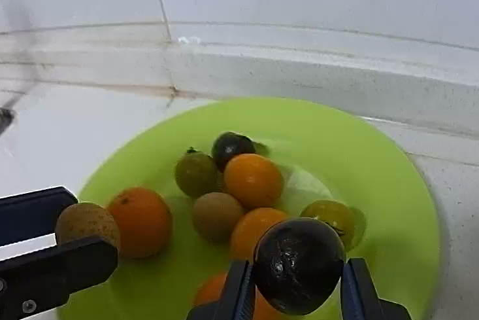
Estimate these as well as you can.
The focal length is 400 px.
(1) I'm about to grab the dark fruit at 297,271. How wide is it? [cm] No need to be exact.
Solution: 3 centimetres
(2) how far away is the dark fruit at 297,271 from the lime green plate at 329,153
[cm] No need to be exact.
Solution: 15 centimetres
